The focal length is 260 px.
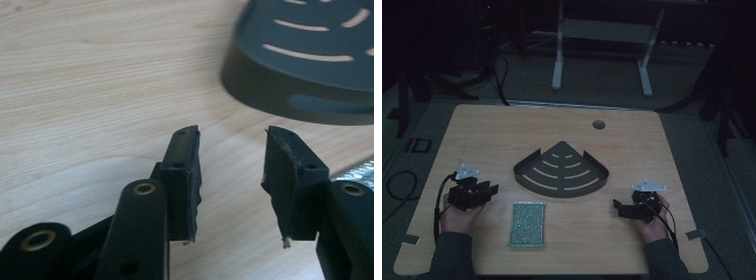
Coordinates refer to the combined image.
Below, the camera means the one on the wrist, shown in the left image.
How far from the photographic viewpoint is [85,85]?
0.179 metres

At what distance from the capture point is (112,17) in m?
0.214

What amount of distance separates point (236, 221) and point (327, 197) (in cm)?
8.1

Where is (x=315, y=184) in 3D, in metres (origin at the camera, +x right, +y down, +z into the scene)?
(0.038, 0.013, 0.073)

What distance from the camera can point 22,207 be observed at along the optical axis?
0.451 feet

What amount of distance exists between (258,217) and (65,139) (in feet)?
0.402

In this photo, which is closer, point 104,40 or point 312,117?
point 312,117

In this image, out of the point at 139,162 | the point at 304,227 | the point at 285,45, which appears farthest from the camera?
the point at 285,45

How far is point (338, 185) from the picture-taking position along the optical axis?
69 millimetres

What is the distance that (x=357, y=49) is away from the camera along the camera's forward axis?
232 millimetres

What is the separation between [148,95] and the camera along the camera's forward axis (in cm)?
18.1

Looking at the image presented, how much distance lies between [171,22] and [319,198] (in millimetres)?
194

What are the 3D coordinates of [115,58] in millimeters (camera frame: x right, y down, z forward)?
(-52, -60, 193)

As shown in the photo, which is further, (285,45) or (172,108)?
(285,45)

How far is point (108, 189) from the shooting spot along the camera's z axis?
5.78 inches

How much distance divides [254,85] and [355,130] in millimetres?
91

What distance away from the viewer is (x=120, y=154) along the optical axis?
15.7cm

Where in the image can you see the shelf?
[343, 63]
